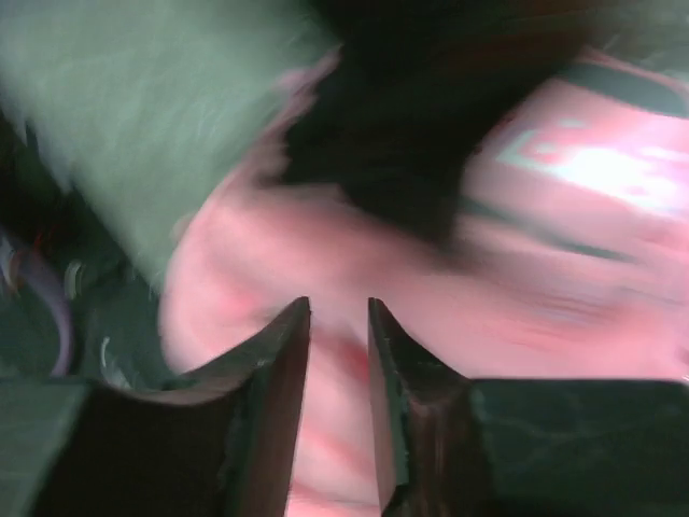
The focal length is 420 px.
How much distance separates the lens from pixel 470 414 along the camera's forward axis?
1.27 inches

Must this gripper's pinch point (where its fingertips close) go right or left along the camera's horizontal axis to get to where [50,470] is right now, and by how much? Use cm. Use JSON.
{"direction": "left", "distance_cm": 1.7}

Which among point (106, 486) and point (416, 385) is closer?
point (106, 486)

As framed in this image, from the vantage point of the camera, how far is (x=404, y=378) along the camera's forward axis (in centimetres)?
8.0

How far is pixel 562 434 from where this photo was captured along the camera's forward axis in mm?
31

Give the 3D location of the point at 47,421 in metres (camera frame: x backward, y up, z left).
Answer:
(-0.032, -0.013, 0.023)

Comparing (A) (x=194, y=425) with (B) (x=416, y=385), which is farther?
(B) (x=416, y=385)

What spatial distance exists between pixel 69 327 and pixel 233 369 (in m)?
0.35

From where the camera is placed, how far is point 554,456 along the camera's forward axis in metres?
0.03

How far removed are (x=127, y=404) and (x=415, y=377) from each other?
5.3 centimetres

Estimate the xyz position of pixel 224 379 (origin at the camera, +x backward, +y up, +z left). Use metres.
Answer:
(-0.078, -0.023, 0.024)

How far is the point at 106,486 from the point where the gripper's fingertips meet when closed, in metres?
0.11

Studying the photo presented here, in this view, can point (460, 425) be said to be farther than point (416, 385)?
No

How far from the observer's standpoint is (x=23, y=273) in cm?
36.6

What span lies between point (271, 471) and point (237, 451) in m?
0.03

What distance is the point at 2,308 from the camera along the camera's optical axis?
1.196 feet

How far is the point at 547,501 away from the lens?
0.094 ft

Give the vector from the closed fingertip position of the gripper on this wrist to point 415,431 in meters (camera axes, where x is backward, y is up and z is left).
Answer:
(0.103, -0.001, -0.012)

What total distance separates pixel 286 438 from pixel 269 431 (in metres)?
0.02

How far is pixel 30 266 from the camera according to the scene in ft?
1.20

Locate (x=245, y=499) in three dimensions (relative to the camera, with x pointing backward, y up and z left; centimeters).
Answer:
(-7.4, -4.3, 1.9)

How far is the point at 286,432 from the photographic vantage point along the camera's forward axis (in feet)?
0.34

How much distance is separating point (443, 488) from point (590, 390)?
18mm
